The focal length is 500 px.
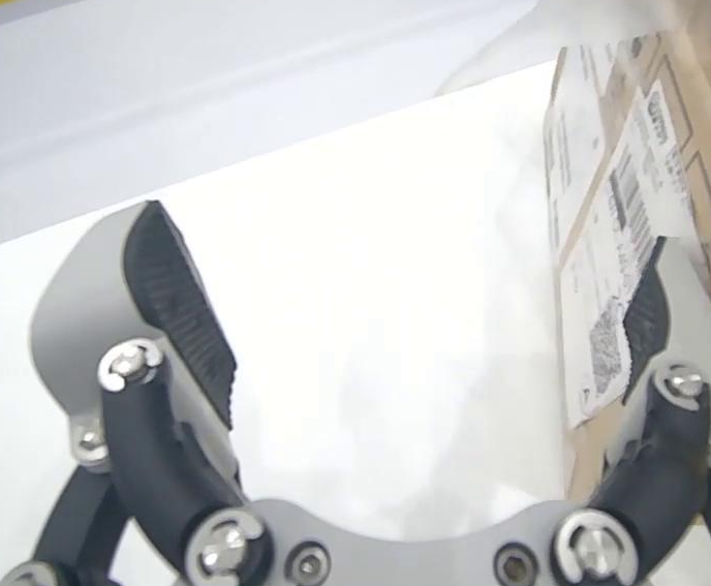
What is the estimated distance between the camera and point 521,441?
0.235 metres

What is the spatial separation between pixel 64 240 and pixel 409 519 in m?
0.247

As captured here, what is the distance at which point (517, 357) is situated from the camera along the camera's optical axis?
0.253 m

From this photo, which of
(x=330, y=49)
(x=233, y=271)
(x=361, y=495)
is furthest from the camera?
(x=330, y=49)

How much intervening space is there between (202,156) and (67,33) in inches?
30.60

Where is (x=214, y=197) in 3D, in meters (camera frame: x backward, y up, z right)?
(-0.310, 0.059, -0.087)

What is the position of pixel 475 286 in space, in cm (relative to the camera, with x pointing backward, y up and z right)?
(-27.1, 0.3, 6.7)

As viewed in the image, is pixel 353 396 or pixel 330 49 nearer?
pixel 353 396

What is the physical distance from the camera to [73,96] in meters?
1.396

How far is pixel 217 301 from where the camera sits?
28.0 cm

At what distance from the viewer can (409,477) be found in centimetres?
23.3

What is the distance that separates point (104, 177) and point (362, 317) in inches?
46.90

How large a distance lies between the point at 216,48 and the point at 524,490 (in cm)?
155.9

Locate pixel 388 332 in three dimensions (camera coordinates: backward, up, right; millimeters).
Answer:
(-263, -20, 18)

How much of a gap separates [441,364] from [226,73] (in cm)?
138.4

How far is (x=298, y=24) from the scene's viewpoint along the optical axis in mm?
1474

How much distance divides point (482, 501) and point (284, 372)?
0.110 m

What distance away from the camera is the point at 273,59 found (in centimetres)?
140.8

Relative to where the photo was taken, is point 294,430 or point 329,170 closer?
point 294,430

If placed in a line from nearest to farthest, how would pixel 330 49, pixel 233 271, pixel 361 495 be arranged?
1. pixel 361 495
2. pixel 233 271
3. pixel 330 49

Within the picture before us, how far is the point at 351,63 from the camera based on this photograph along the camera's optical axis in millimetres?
1368

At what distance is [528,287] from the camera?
10.56 inches
